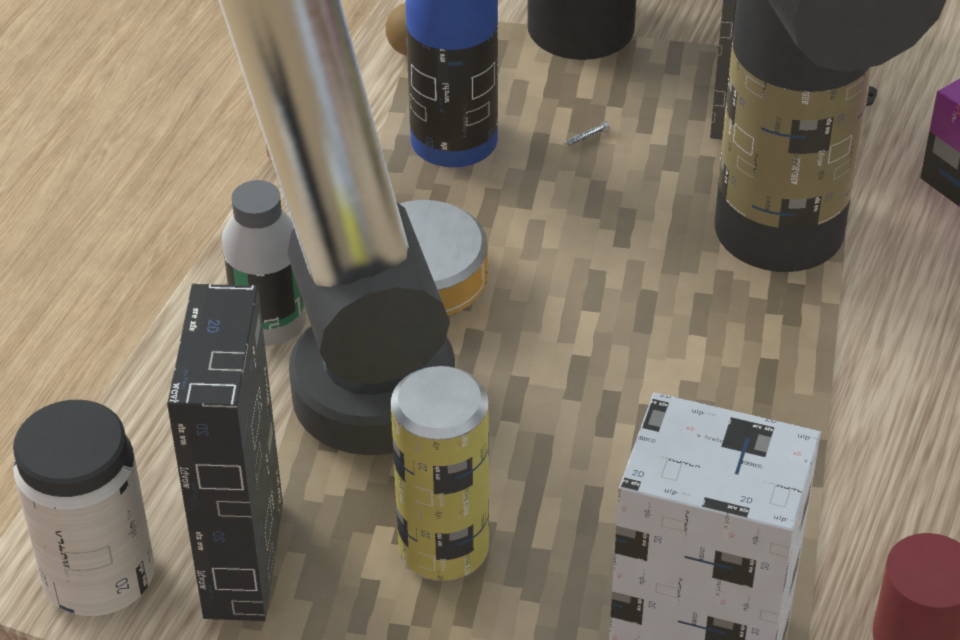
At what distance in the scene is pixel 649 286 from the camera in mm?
1402

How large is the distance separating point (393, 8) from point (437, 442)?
1.836ft

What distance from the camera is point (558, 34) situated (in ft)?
5.10

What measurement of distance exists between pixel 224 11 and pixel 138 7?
1.95 metres

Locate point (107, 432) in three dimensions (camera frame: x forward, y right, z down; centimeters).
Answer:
(115.6, -20.2, 6.1)

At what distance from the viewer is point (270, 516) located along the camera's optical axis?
1222 mm

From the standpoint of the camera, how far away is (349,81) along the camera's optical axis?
112.5cm

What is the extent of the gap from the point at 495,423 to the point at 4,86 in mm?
1718

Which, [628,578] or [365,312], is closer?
[628,578]

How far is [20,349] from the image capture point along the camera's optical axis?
2.53m

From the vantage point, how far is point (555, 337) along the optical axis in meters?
1.37

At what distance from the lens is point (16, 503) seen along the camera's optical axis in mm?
2365

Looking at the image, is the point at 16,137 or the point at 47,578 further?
the point at 16,137

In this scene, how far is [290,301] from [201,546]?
22.9 centimetres

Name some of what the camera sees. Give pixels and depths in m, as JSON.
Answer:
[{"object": "bolt", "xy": [588, 134], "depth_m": 1.499}, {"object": "can", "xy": [441, 472], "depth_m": 1.160}]

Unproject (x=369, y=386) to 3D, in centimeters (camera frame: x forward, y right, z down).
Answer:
(128.5, -6.7, 4.0)

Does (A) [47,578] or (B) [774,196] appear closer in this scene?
(A) [47,578]

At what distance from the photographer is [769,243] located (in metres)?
1.39
